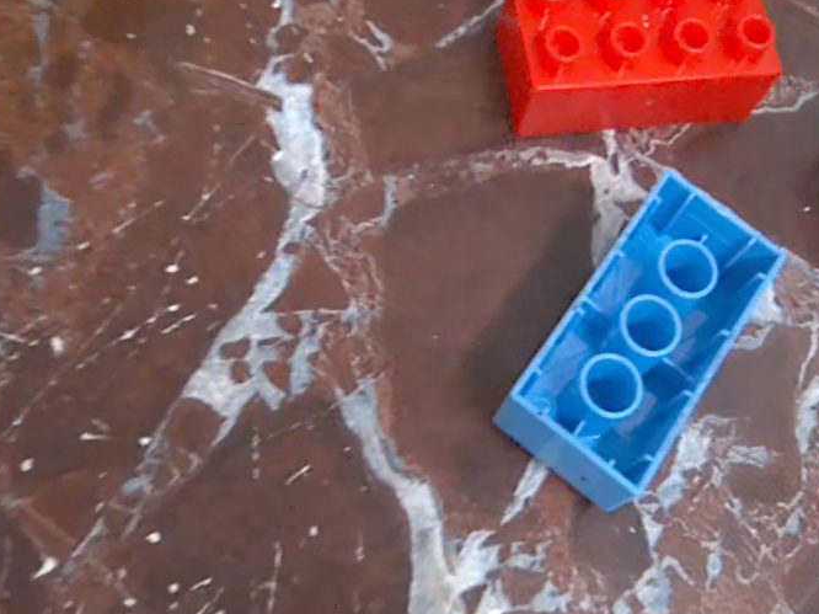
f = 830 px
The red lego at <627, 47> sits 200mm from the camera.
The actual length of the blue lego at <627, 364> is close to 68mm.
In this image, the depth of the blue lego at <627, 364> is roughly 172mm.
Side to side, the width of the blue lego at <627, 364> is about 32mm.
